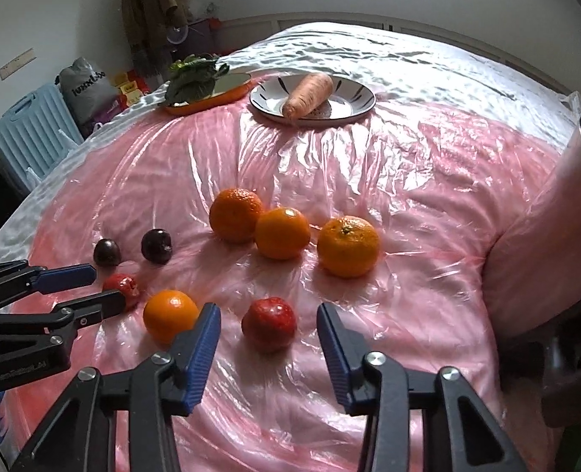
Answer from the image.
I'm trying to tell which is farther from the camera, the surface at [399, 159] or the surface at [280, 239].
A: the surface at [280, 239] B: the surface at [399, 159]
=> B: the surface at [399, 159]
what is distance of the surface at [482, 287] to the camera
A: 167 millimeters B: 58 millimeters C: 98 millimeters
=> A: 167 millimeters
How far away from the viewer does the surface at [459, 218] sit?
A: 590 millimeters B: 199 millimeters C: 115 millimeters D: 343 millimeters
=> B: 199 millimeters
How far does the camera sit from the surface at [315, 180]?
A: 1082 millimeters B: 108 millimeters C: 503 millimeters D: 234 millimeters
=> D: 234 millimeters
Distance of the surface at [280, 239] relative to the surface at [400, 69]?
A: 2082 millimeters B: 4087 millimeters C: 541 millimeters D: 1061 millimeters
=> C: 541 millimeters
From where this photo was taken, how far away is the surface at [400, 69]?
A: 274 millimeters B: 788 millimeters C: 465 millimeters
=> C: 465 millimeters
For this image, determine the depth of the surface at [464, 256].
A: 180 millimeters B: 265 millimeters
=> A: 180 millimeters
